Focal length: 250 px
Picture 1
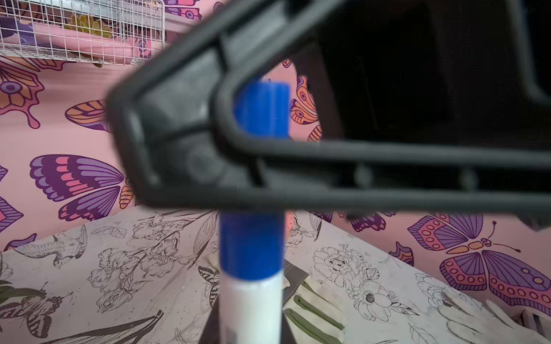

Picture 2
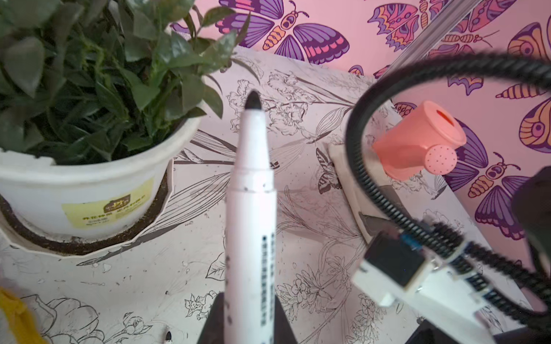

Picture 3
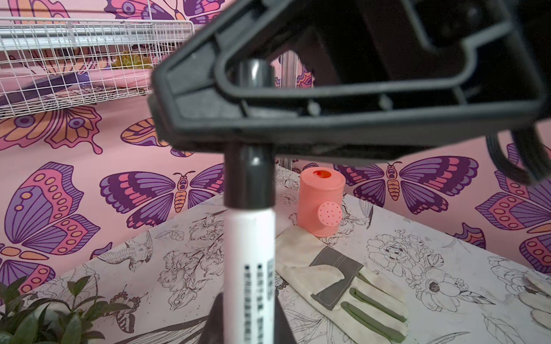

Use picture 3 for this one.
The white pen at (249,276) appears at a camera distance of 5.8 centimeters.
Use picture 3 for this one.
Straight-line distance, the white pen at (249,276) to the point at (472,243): 72.3 centimeters.
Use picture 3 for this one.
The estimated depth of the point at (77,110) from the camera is 40.2 centimeters.
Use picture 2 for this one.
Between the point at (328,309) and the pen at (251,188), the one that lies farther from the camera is the point at (328,309).
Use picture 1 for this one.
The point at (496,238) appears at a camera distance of 54.8 centimeters.
